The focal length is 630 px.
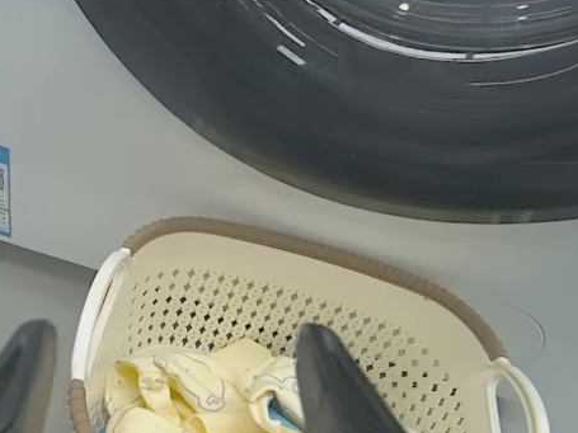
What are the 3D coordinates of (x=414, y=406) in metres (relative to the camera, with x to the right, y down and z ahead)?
(0.098, 0.152, 0.514)

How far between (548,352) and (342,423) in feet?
1.68

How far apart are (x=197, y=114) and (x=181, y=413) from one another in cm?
22.4

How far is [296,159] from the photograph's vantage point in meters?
0.40

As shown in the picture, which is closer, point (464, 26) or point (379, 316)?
point (464, 26)

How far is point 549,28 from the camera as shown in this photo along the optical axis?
37.9cm

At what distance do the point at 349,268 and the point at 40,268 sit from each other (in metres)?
0.28

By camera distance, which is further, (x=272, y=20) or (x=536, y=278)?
(x=536, y=278)

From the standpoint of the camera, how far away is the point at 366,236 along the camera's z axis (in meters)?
0.48

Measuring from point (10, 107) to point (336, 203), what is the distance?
24.6cm

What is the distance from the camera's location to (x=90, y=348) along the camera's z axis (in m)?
0.36

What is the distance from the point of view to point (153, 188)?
47.1 cm

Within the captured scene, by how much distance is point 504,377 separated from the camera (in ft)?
1.49

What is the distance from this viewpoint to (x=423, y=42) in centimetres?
38.5

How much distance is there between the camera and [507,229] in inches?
18.32

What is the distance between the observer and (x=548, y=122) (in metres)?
0.37

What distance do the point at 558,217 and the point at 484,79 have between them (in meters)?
0.10

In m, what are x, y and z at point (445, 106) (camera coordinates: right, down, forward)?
(0.086, -0.061, 0.376)

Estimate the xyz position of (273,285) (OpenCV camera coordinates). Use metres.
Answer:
(-0.013, 0.056, 0.510)

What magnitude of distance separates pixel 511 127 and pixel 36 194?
34.7cm
